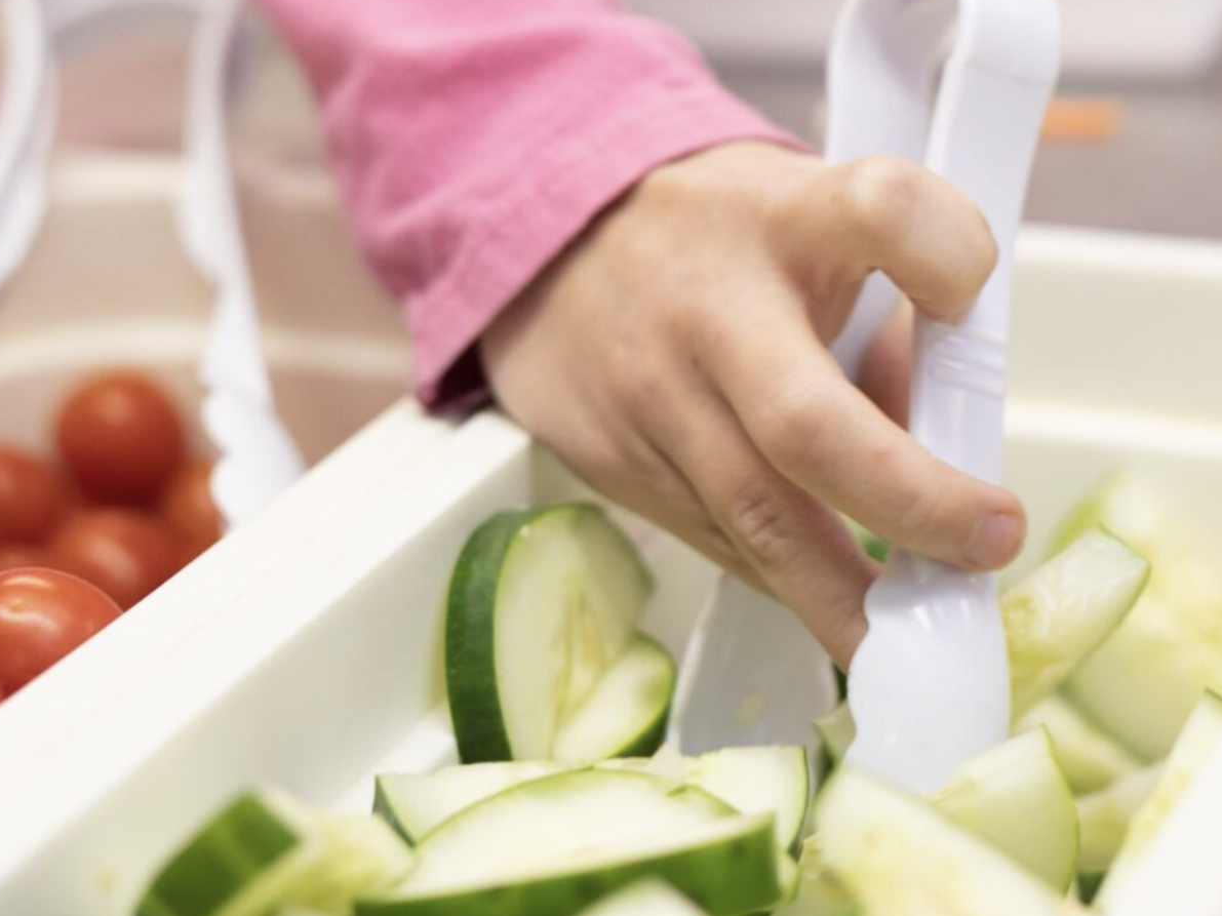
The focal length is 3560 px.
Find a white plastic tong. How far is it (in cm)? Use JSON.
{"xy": [923, 616], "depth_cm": 60.3}
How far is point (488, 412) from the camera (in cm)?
68.4
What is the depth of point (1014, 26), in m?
0.608
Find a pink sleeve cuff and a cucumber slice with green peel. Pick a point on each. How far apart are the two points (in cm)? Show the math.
Pink sleeve cuff: at (556, 223), depth ≈ 67.1 cm
Cucumber slice with green peel: at (572, 864), depth ≈ 54.0 cm
Difference in the image plane ≈ 9.6 cm
Depth difference = 67.1 - 54.0 = 13.1 cm
Distance = √(difference in the image plane² + depth difference²) = √(9.6² + 13.1²) = 16.2 cm
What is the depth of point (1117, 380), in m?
0.749
